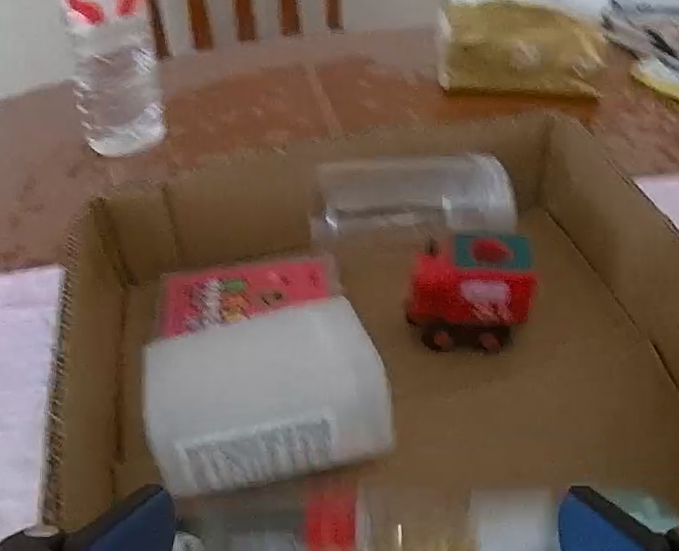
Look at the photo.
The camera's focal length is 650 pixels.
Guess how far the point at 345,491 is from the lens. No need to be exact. The camera is 9 inches from the point at 345,491.
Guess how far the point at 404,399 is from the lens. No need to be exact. The camera is 11 inches from the point at 404,399.
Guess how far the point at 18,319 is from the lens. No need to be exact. The camera is 13 inches from the point at 18,319.
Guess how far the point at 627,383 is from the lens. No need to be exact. The camera is 10 inches from the point at 627,383.
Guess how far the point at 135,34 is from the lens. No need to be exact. The camera is 16 inches from the point at 135,34.
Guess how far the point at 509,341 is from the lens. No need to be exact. The camera is 11 inches from the point at 509,341.
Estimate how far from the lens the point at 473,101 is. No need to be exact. Roughly 19 inches.
